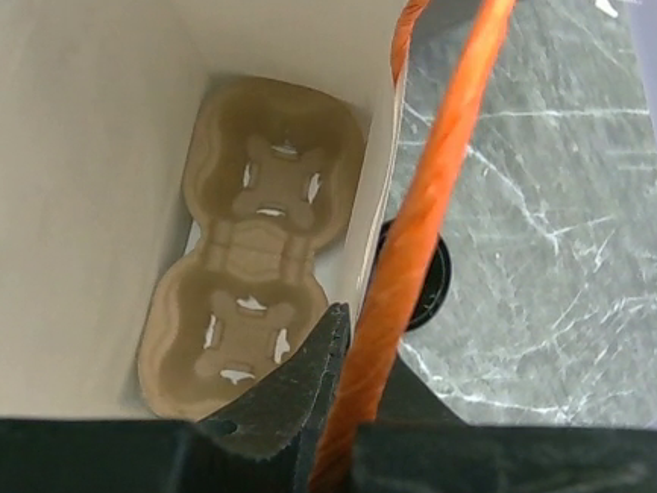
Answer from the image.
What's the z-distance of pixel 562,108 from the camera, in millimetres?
576 mm

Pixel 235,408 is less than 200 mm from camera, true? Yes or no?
yes

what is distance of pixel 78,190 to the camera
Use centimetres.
25.8 cm

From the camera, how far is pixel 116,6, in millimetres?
244 mm

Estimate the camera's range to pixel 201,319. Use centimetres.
35.9 cm

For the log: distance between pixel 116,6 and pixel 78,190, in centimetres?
7.6 cm

